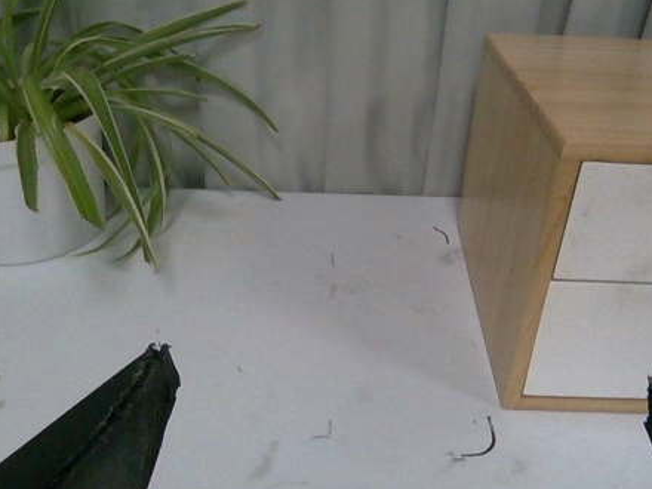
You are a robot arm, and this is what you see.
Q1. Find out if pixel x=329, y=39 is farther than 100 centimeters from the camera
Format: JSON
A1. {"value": false}

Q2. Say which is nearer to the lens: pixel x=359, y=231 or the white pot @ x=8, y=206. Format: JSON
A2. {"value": "white pot @ x=8, y=206"}

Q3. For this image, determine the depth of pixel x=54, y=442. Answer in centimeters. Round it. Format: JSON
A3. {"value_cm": 8}

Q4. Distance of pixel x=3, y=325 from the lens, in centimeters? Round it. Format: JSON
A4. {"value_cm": 50}

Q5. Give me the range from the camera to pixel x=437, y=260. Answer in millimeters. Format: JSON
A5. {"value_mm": 596}

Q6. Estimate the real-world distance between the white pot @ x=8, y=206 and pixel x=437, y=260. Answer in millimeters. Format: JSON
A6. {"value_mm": 399}

